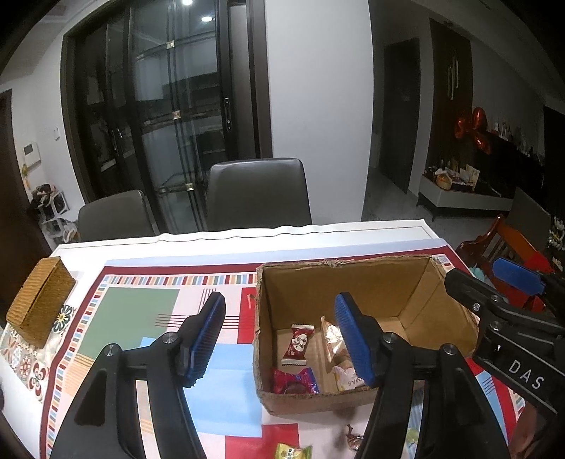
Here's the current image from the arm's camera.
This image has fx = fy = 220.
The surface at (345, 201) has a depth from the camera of 1.362 m.
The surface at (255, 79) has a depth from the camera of 0.914 m.
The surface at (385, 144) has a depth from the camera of 2.800 m.
